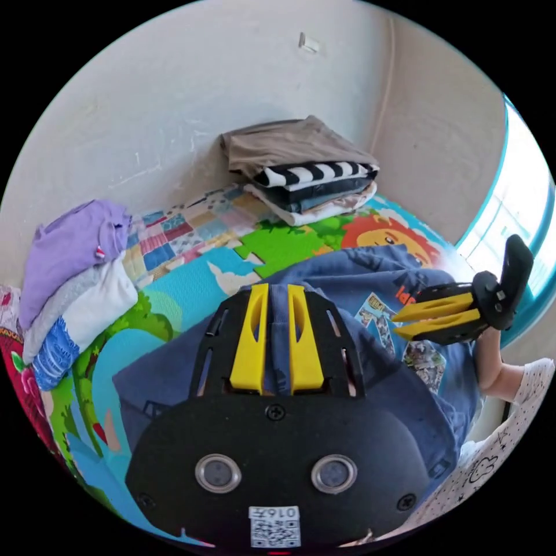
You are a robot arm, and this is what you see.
Q1. Please identify which of the surface at x=324, y=161 and the surface at x=372, y=229 is nearest the camera. Tell me briefly.
A1. Going with the surface at x=324, y=161.

Q2. Work out how far the surface at x=300, y=235 is from the camera's viewpoint. Measure in centimetres. Tell me briefly.
A2. Maybe 40.4 centimeters.

Q3. How far away does the surface at x=175, y=333 sit from the point where this was shot? Measure in centimetres. Tell me briefly.
A3. That's 22.5 centimeters.

Q4. Of the surface at x=339, y=340 and the surface at x=225, y=218, which one is farther from the camera? Tell me briefly.
A4. The surface at x=225, y=218 lies farther out.

Q5. How far is the surface at x=190, y=248 from where the picture was taken? Measure in centimetres. Tell me briefly.
A5. That's 35.9 centimeters.

